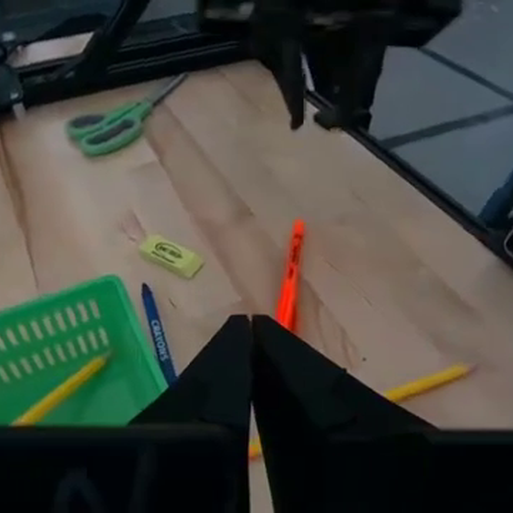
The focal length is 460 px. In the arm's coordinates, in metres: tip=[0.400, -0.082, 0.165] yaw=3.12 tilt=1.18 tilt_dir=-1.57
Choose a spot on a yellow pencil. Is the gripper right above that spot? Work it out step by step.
Yellow pencil: pixel (61, 392)
Going straight down, the gripper lands: below the picture
Error right in the picture ≈ -0.108 m
Error up in the picture ≈ 0.078 m
Picture right, in the arm's axes = (cos(yaw), sin(yaw)) = (cos(3.12), sin(3.12)) = (-1.000, 0.022)
Picture up, in the arm's axes = (-sin(yaw), cos(yaw)) = (-0.022, -1.000)
Move = error right * picture right + error up * picture up = -0.108 * (-1.000, 0.022) + 0.078 * (-0.022, -1.000) = (0.106, -0.080) m
New position = tip + move = (0.400, -0.082) + (0.106, -0.080) = (0.506, -0.162) m
Length of the move = sqrt(0.106^2 + (-0.080)^2) = 0.133 m
Lined up (within 0.02 m)? 0.133 >= 0.02, so no
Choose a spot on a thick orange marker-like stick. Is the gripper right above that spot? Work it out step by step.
Thick orange marker-like stick: pixel (287, 307)
Going straight down, the gripper lands: below the picture
Error right in the picture ≈ 0.031 m
Error up in the picture ≈ 0.151 m
Picture right, in the arm's axes = (cos(yaw), sin(yaw)) = (cos(3.12), sin(3.12)) = (-1.000, 0.022)
Picture up, in the arm's axes = (-sin(yaw), cos(yaw)) = (-0.022, -1.000)
Move = error right * picture right + error up * picture up = 0.031 * (-1.000, 0.022) + 0.151 * (-0.022, -1.000) = (-0.034, -0.150) m
New position = tip + move = (0.400, -0.082) + (-0.034, -0.150) = (0.366, -0.232) m
Length of the move = sqrt((-0.034)^2 + (-0.150)^2) = 0.154 m
Lined up (within 0.02 m)? 0.154 >= 0.02, so no
